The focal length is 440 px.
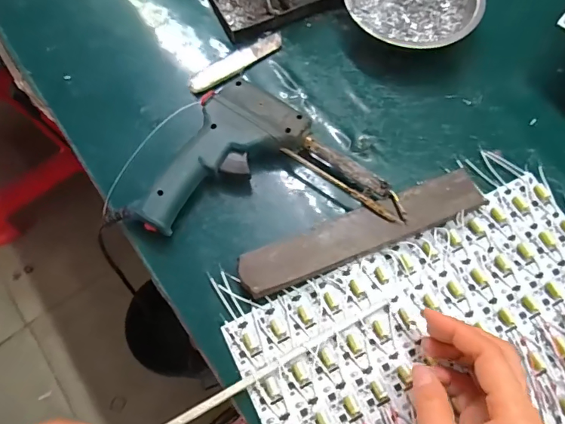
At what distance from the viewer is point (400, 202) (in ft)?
1.133

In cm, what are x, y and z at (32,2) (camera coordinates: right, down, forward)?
(-25.4, -21.2, 44.6)

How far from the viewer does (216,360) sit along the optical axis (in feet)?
1.051

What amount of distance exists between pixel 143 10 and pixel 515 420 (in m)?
0.472

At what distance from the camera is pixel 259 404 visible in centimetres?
30.7

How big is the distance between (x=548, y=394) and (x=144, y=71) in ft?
1.413

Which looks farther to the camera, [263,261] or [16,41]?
[16,41]

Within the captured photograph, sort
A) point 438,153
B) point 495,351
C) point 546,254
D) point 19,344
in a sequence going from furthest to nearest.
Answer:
point 19,344
point 438,153
point 546,254
point 495,351

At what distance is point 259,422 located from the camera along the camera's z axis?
303 millimetres

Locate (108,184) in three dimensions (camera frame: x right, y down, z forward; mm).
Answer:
(-146, -23, 368)

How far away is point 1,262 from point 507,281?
1117 mm

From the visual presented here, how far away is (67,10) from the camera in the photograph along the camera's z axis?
45.1 centimetres

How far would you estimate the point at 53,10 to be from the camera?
446mm

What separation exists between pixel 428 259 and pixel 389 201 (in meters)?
0.055

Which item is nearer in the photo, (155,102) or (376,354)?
(376,354)

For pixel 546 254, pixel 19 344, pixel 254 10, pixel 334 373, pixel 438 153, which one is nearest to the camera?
pixel 334 373

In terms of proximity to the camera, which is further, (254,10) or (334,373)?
(254,10)

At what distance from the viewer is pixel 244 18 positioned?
1.430ft

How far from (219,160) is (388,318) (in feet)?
0.593

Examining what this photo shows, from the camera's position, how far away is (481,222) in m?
0.356

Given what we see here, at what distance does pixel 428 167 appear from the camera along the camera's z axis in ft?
1.245

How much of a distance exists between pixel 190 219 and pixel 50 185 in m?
0.809

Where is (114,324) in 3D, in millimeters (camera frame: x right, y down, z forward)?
(-407, 271, 1062)
